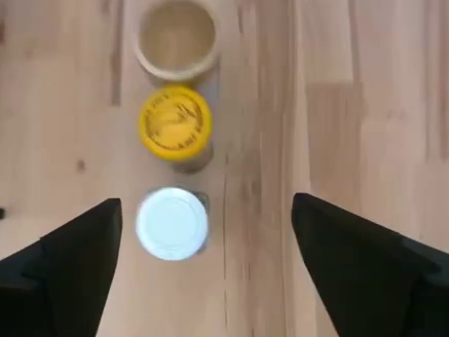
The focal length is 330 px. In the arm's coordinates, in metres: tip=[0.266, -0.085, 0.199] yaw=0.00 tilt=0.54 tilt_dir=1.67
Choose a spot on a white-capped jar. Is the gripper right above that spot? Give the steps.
White-capped jar: at (172, 224)
Going straight down, the gripper lands at: (202, 216)
Offset right in the picture ~ -0.019 m
Offset up in the picture ~ -0.005 m
Picture right, in the arm's axes = (cos(yaw), sin(yaw)) = (cos(0.00), sin(0.00)) = (1.000, 0.000)
Picture up, in the arm's axes = (-sin(yaw), cos(yaw)) = (0.000, 1.000)
Move = offset right * picture right + offset up * picture up = -0.019 * (1.000, 0.000) + (-0.005) * (0.000, 1.000) = (-0.019, -0.005) m
Target = tip + move = (0.266, -0.085) + (-0.019, -0.005) = (0.247, -0.090) m
Distance to move = sqrt((-0.019)**2 + (-0.005)**2) = 0.01965 m
Lined up (within 0.02 m)? 0.01965 < 0.02, so yes
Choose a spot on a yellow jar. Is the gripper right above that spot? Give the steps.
Yellow jar: at (174, 123)
Going straight down, the gripper lands at: (202, 216)
Offset right in the picture ~ -0.017 m
Offset up in the picture ~ 0.059 m
Picture right, in the arm's axes = (cos(yaw), sin(yaw)) = (cos(0.00), sin(0.00)) = (1.000, 0.000)
Picture up, in the arm's axes = (-sin(yaw), cos(yaw)) = (0.000, 1.000)
Move = offset right * picture right + offset up * picture up = -0.017 * (1.000, 0.000) + 0.059 * (0.000, 1.000) = (-0.017, 0.059) m
Target = tip + move = (0.266, -0.085) + (-0.017, 0.059) = (0.249, -0.026) m
Distance to move = sqrt((-0.017)**2 + 0.059**2) = 0.061 m
Lined up (within 0.02 m)? 0.061 >= 0.02, so no
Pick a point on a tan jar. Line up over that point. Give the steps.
Tan jar: at (177, 39)
Going straight down, the gripper lands at: (202, 216)
Offset right in the picture ~ -0.014 m
Offset up in the picture ~ 0.116 m
Picture right, in the arm's axes = (cos(yaw), sin(yaw)) = (cos(0.00), sin(0.00)) = (1.000, 0.000)
Picture up, in the arm's axes = (-sin(yaw), cos(yaw)) = (0.000, 1.000)
Move = offset right * picture right + offset up * picture up = -0.014 * (1.000, 0.000) + 0.116 * (0.000, 1.000) = (-0.014, 0.116) m
Target = tip + move = (0.266, -0.085) + (-0.014, 0.116) = (0.252, 0.031) m
Distance to move = sqrt((-0.014)**2 + 0.116**2) = 0.117 m
Lined up before the move (within 0.02 m)? 0.117 >= 0.02, so no
